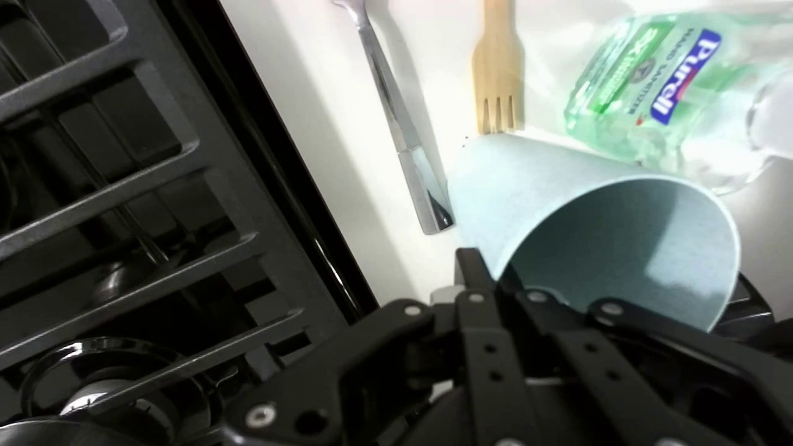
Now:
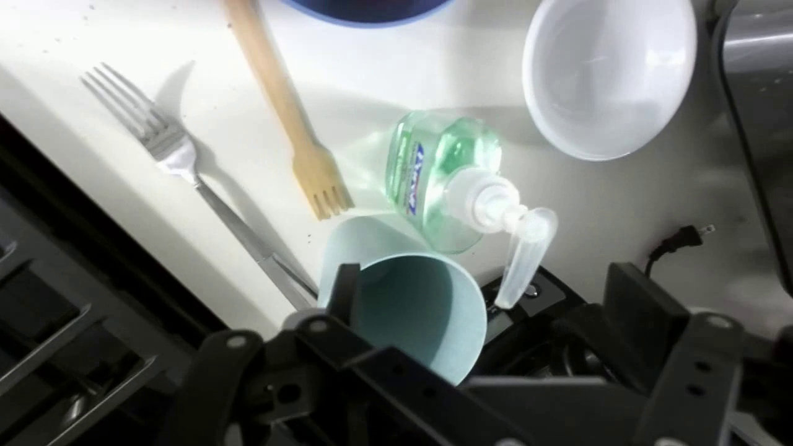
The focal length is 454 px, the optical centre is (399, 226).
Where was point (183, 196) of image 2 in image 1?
[336, 40]
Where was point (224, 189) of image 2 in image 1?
[388, 45]
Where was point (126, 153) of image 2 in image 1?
out of view
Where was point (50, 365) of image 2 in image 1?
[116, 214]
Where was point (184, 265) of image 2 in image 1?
[310, 133]
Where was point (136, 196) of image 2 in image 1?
[280, 23]
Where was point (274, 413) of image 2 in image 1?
on the gripper
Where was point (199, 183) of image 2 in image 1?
[364, 24]
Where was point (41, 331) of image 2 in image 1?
[116, 170]
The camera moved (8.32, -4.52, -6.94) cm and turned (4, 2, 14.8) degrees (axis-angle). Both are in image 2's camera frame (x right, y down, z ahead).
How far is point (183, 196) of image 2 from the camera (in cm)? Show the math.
In image 1: (336, 40)
Lens distortion: small
With the camera's turn undone = (336, 40) rotated by (-4, -2, -14.8) degrees = (281, 98)
Shift in x = 281 - 183 = 98 px
Pixels from centre = 281 - 399 = -118 px
Depth = (focal length * move right - pixels from centre * move ahead) / shift = (454 * 8.32 - (-118) * (-6.94)) / 98 = (3777.28 - 818.92) / 98 = 2958.36 / 98 = 30.2 cm
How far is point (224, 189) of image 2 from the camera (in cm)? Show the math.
In image 1: (388, 45)
Lens distortion: small
With the camera's turn undone = (388, 45) rotated by (-4, -2, -14.8) degrees = (332, 91)
Shift in x = 332 - 224 = 108 px
Pixels from centre = 332 - 399 = -67 px
Depth = (focal length * move right - pixels from centre * move ahead) / shift = (454 * 8.32 - (-67) * (-6.94)) / 108 = (3777.28 - 464.98) / 108 = 3312.3 / 108 = 30.7 cm
